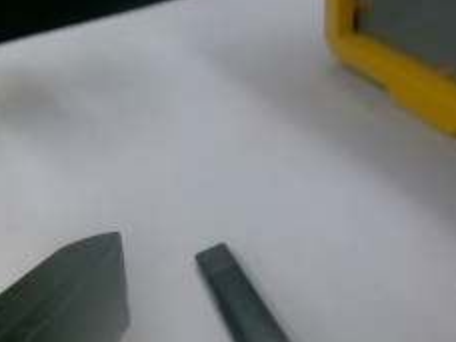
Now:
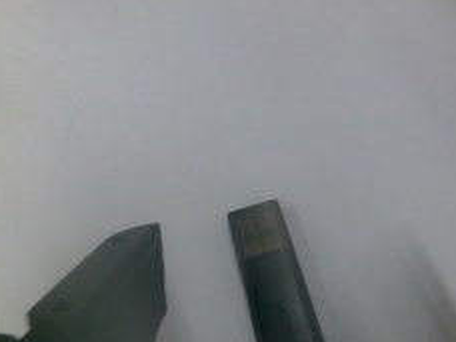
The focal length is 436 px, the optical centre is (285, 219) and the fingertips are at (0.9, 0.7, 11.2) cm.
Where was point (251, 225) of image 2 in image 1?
[210, 257]
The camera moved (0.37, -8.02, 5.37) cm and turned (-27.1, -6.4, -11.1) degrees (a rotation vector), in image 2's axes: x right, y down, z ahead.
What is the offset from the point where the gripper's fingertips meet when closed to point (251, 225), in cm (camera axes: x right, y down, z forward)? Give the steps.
In image 1: (210, 257)
Lens distortion: small
Without the rotation = (210, 257) rotated by (27.1, 6.4, 11.1) degrees = (271, 32)
Shift in y = 32 - 225 = -193 px
Pixels from centre = 32 - 219 = -187 px
Depth = (focal length × move down - pixels from centre × move ahead) / shift = (436 × (-8.02) - (-187) × 5.37) / (-193) = (-3496.72 - (-1004.19)) / (-193) = -2492.53 / (-193) = 12.9 cm
Right of the camera = (x - centre x) × depth / focal length = (251 - 285) × 12.9 / 436 = -1.0 cm
Down from the camera = (y - centre y) × depth / focal length = (225 - 219) × 12.9 / 436 = 0.2 cm
From the fingertips = (right, down, depth) - fingertips = (-1.0, 0.2, 12.9) - (0.9, 0.7, 11.2) = (-1.9, -0.5, 1.7) cm
Between the fingers? no
